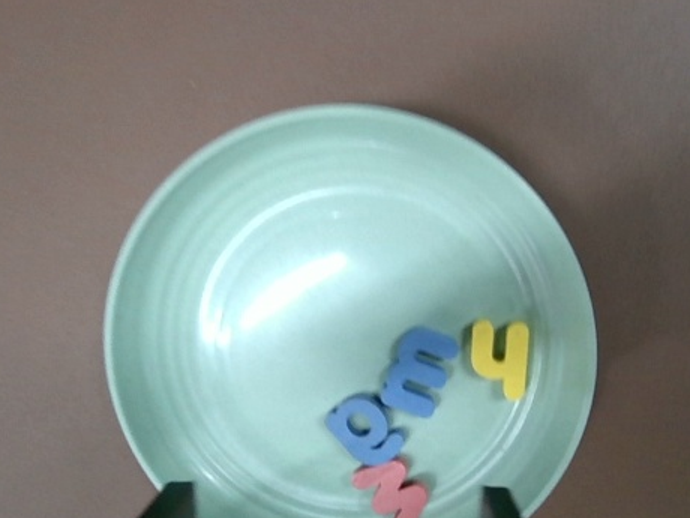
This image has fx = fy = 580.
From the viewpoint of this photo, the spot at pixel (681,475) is 24 cm away.
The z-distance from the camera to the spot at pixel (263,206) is 25 cm.
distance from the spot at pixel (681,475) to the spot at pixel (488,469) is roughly 9 cm
